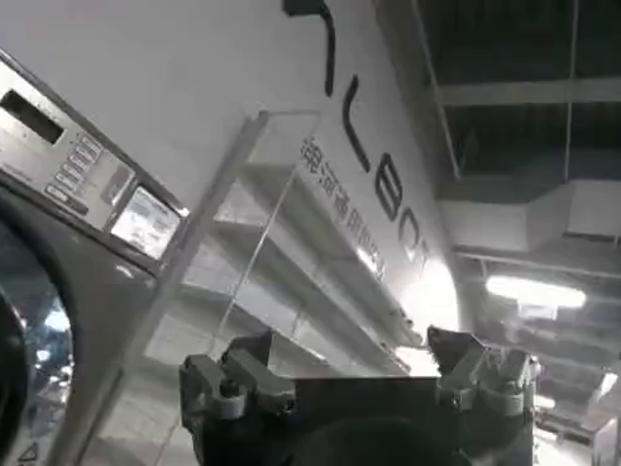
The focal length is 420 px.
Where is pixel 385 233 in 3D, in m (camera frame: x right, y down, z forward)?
(0.742, 0.007, 4.109)

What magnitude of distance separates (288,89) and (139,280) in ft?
6.81

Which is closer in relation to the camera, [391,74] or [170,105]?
[170,105]

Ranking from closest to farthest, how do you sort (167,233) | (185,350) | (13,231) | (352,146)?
1. (13,231)
2. (167,233)
3. (185,350)
4. (352,146)

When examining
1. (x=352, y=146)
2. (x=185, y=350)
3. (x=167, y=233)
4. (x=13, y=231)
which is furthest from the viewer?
(x=352, y=146)

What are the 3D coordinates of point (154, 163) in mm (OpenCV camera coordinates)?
(-645, -286, 1788)

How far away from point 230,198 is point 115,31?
80.9cm

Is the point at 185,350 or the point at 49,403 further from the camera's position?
the point at 185,350

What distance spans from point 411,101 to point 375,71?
970 millimetres

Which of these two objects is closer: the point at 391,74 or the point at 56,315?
the point at 56,315

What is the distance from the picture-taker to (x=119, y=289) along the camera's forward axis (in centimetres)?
62.4

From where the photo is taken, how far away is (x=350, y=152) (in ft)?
10.81

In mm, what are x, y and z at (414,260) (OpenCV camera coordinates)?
(1245, 325, 4944)

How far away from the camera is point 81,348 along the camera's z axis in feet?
1.93

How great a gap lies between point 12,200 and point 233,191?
159.2cm

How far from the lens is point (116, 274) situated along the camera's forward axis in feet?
2.02

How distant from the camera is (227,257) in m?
1.99

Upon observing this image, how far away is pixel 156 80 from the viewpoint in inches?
68.48

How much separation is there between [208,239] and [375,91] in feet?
7.29

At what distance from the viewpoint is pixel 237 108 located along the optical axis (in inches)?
85.10

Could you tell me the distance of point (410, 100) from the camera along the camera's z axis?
4.24 metres

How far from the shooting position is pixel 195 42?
1883mm

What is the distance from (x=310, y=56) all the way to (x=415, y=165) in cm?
230.8
